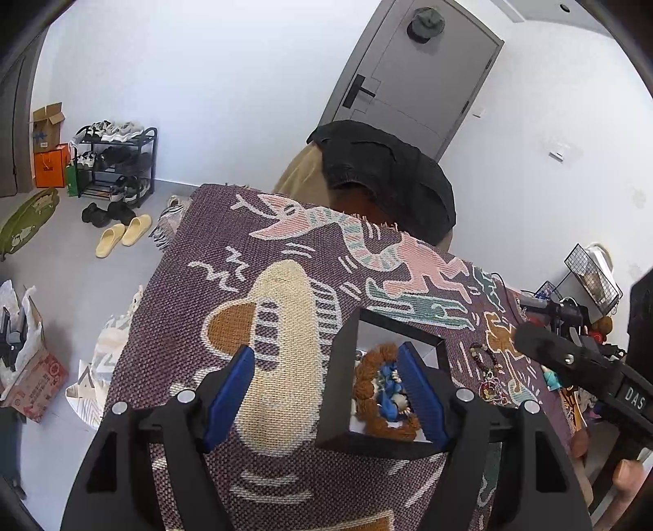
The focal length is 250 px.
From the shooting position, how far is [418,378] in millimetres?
92

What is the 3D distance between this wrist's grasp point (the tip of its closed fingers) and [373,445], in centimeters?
9.6

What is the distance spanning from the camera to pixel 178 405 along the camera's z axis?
68mm

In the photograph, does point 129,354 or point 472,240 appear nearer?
point 129,354

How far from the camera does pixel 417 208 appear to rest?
0.647 metres

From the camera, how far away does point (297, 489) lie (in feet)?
0.465

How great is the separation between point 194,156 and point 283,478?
1795 millimetres

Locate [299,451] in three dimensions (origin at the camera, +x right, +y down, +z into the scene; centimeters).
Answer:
(-2.2, 13.8, 16.7)

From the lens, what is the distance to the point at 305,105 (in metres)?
1.267

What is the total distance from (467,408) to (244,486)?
0.542ft

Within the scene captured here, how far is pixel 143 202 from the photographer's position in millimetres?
1325

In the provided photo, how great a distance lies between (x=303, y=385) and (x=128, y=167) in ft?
5.724

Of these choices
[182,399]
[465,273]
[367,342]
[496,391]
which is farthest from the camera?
[465,273]

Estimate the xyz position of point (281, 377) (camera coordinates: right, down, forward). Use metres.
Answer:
(-0.041, 0.088, 0.211)

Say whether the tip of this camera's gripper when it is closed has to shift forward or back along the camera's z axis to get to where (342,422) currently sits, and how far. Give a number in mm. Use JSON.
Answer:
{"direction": "forward", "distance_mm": 19}

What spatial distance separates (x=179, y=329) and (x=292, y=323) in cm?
11.5

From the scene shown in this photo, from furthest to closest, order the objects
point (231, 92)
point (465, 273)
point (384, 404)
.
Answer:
point (231, 92), point (465, 273), point (384, 404)

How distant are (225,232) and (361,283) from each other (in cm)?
20.1

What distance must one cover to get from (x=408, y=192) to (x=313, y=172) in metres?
0.275

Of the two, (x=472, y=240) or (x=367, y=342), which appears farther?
(x=472, y=240)

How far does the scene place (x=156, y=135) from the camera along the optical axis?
1154 millimetres

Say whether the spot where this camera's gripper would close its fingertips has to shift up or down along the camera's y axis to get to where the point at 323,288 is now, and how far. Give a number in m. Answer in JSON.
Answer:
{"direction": "up", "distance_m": 0.024}

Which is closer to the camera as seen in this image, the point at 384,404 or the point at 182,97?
the point at 384,404

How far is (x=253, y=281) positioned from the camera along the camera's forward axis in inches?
10.91

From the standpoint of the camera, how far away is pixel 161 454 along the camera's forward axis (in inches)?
4.63

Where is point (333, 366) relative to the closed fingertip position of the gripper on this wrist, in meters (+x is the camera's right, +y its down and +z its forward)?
(0.006, 0.044, 0.088)

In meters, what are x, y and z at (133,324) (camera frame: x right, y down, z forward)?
(-0.166, 0.038, 0.166)
